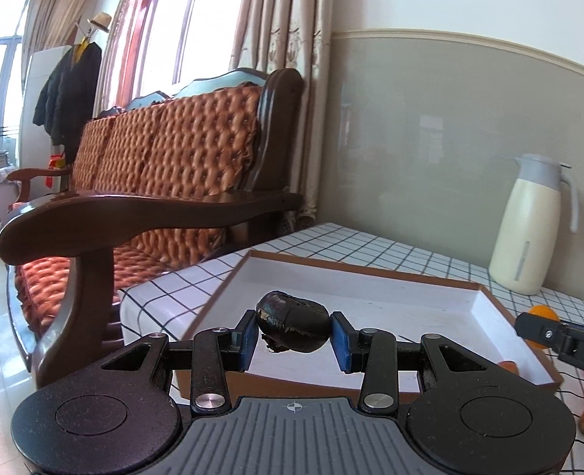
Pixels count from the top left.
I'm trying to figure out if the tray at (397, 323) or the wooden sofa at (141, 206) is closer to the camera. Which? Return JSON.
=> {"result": "tray"}
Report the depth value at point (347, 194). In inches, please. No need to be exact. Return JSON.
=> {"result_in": 30}
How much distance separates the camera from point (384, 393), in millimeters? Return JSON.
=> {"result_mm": 62}
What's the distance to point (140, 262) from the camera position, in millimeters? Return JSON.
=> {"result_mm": 741}
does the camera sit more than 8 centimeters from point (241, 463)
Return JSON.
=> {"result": false}
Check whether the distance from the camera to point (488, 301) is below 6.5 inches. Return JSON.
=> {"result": false}
